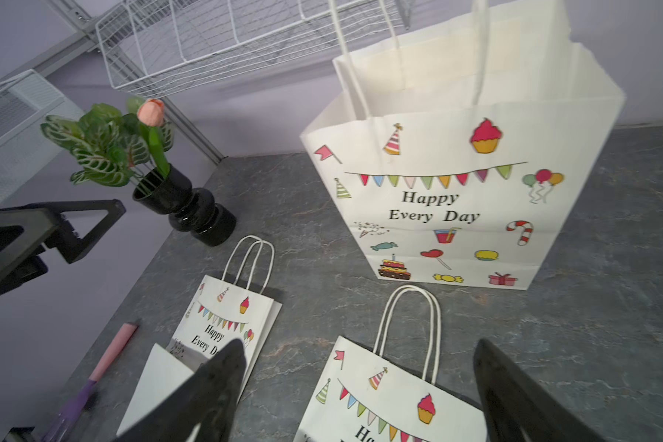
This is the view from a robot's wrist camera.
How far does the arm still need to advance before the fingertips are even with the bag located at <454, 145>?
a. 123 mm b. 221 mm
a. 123 mm
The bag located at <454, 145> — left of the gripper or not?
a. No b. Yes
a. No
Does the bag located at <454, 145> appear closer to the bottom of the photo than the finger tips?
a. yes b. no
b. no
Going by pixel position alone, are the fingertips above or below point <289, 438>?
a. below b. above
b. above
